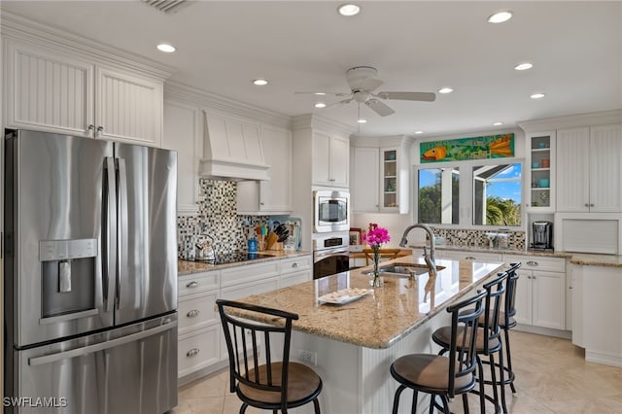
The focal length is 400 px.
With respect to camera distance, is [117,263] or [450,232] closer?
[117,263]

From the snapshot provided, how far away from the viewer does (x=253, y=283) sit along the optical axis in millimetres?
3818

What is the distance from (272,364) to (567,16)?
2510 mm

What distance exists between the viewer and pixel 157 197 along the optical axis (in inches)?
107

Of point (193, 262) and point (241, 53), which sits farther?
point (193, 262)

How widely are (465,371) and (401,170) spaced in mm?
4318

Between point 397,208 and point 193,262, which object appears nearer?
point 193,262

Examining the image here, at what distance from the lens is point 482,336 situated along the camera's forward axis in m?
2.68

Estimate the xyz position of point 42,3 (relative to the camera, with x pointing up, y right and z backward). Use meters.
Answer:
(1.10, -1.45, -2.14)

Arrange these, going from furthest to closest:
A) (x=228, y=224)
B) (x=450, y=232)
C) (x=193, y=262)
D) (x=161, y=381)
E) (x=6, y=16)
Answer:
(x=450, y=232), (x=228, y=224), (x=193, y=262), (x=161, y=381), (x=6, y=16)

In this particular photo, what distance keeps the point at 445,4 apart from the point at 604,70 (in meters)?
1.87

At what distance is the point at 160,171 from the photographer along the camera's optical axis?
2.74m

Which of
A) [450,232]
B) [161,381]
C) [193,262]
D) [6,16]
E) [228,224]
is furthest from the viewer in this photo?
[450,232]

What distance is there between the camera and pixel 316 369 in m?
2.02

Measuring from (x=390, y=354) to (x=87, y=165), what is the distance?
2051 mm

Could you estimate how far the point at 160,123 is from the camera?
3059 mm

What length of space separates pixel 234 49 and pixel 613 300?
4.04 m

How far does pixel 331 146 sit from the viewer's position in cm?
507

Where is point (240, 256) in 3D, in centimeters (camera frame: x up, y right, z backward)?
(-51, -73, -414)

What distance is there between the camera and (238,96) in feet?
12.9

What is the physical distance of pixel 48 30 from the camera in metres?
2.38

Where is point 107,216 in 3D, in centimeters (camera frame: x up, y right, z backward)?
(-6, -124, -241)

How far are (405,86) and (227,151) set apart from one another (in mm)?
1818
